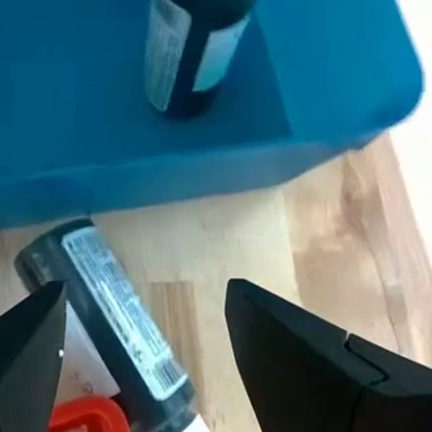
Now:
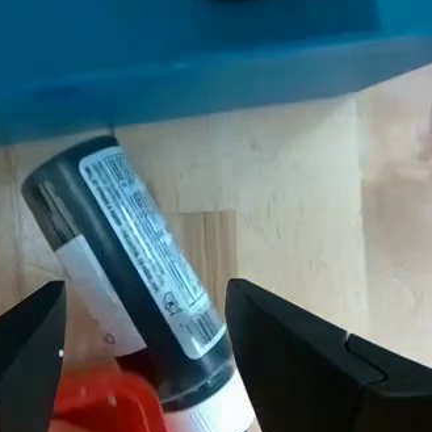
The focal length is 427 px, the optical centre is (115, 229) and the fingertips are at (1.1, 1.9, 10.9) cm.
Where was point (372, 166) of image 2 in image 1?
[300, 241]
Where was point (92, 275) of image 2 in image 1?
[73, 329]
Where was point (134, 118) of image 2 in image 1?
[107, 206]
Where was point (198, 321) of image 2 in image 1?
[163, 368]
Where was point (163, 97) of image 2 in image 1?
[130, 188]
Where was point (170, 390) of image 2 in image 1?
[140, 430]
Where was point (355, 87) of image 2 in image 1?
[277, 180]
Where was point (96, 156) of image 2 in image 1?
[77, 234]
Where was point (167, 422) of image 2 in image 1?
out of view
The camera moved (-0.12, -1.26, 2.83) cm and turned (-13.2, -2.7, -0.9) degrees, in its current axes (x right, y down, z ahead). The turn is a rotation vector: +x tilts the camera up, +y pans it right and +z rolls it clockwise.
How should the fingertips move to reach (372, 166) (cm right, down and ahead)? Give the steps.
Same point in image 1: (300, 241)
Lens distortion: small
With the camera's turn undone = (300, 241) rotated by (13.2, 2.7, 0.9) degrees = (329, 144)
Shift in x = 329 - 372 = -43 px
Pixels from centre = 329 - 115 = 214 px
Depth = (focal length * move right - pixels from centre * move ahead) / shift = (427 * (-0.12) - 214 * 2.83) / (-43) = (-51.24 - 605.62) / (-43) = -656.86 / (-43) = 15.3 cm
Right of the camera = (x - centre x) * depth / focal length = (372 - 115) * 15.3 / 427 = 9.2 cm
Down from the camera = (y - centre y) * depth / focal length = (166 - 229) * 15.3 / 427 = -2.3 cm
From the fingertips = (right, down, depth) - fingertips = (9.2, -2.3, 15.3) - (1.1, 1.9, 10.9) = (8.1, -4.2, 4.4) cm
Between the fingers? no
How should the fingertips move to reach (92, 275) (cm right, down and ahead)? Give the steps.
Same point in image 1: (73, 329)
Lens distortion: small
With the camera's turn undone = (73, 329) rotated by (13.2, 2.7, 0.9) degrees = (93, 228)
Shift in y = 228 - 275 = -47 px
Pixels from centre = 228 - 229 = -1 px
Depth = (focal length * move down - pixels from centre * move ahead) / shift = (427 * (-1.26) - (-1) * 2.83) / (-47) = (-538.02 - (-2.83)) / (-47) = -535.19 / (-47) = 11.4 cm
Right of the camera = (x - centre x) * depth / focal length = (92 - 115) * 11.4 / 427 = -0.6 cm
Down from the camera = (y - centre y) * depth / focal length = (275 - 229) * 11.4 / 427 = 1.2 cm
From the fingertips = (right, down, depth) - fingertips = (-0.6, 1.2, 11.4) - (1.1, 1.9, 10.9) = (-1.7, -0.7, 0.5) cm
Between the fingers? maybe
